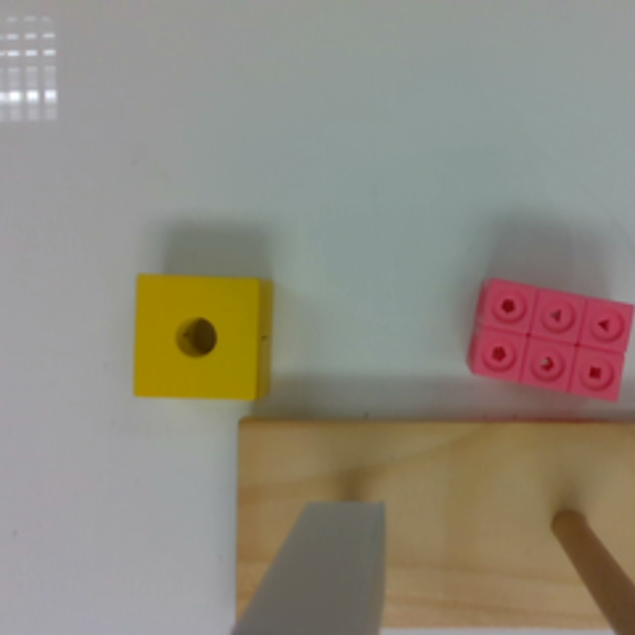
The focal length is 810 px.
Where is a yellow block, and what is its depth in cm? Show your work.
Location: (202, 326)
Edges: (135, 334), (268, 339)
Size in the image = √((268 - 135)² + (339 - 334)²) = 133 px
Physical size ≈ 5.2 cm
Distance from the camera = focal length × physical size / size in the image = 810 × 5.2 / 133 = 31.7 cm
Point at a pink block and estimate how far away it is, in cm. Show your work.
Location: (498, 350)
Edges: (472, 349), (521, 359)
Size in the image = √((521 - 472)² + (359 - 349)²) = 50 px
Physical size ≈ 2.0 cm
Distance from the camera = focal length × physical size / size in the image = 810 × 2.0 / 50 = 32.4 cm
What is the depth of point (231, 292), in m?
0.330
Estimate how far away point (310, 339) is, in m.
0.358
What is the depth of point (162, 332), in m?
0.330
